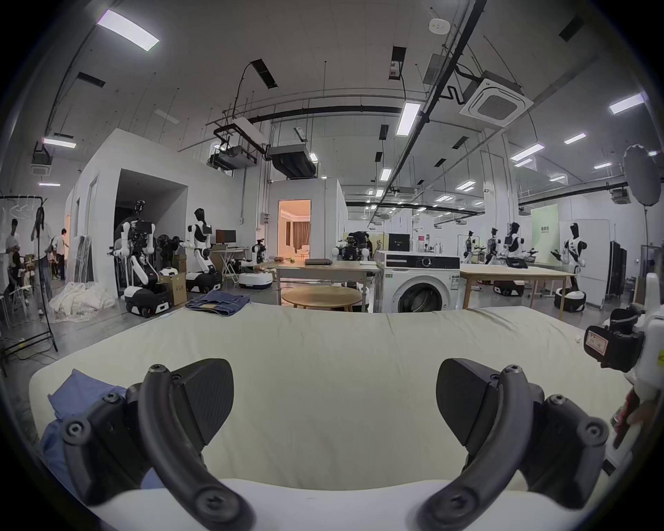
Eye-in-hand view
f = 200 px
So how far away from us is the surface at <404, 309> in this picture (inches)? About 54.0 inches.
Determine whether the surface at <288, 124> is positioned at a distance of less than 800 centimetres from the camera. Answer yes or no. yes
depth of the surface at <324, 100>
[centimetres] That's 407.9 centimetres.
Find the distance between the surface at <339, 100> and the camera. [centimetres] That's 403.8 centimetres.
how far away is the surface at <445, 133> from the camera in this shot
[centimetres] Roughly 535.3 centimetres.
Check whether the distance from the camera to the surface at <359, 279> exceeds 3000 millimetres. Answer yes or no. no
